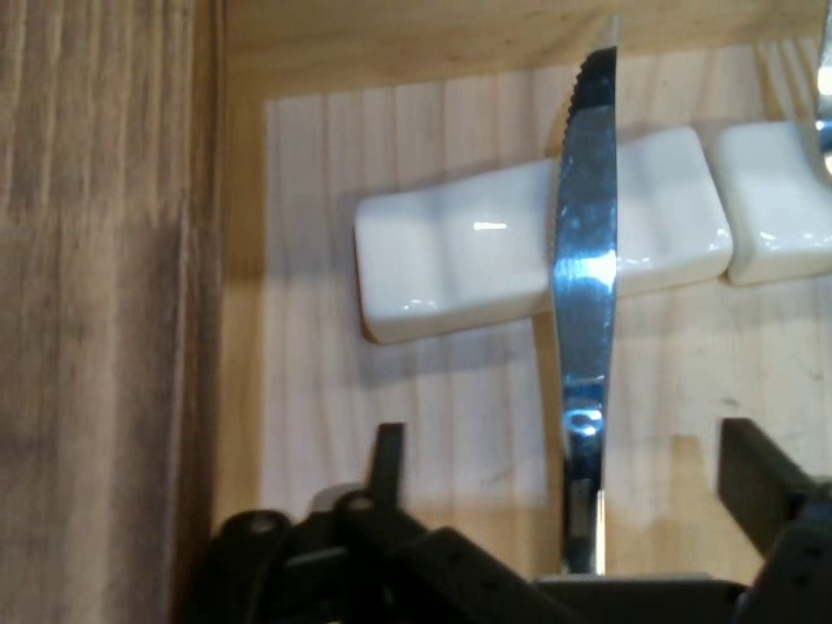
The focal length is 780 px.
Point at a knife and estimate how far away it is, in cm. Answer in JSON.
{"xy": [585, 202], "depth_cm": 22.1}
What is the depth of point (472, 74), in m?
0.257
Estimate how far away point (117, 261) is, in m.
0.142
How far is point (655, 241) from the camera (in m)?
0.217
